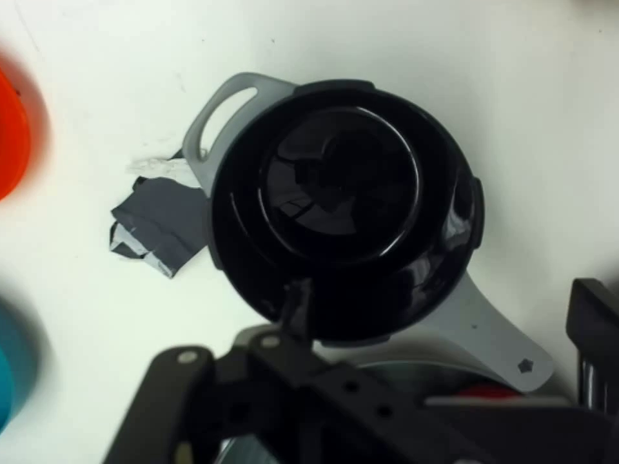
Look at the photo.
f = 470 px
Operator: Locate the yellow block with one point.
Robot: no yellow block in view
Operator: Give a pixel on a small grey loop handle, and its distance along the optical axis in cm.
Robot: (204,122), 26.6 cm
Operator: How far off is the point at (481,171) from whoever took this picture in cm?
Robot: about 26.8 cm
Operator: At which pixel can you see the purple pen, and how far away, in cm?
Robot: not in this picture
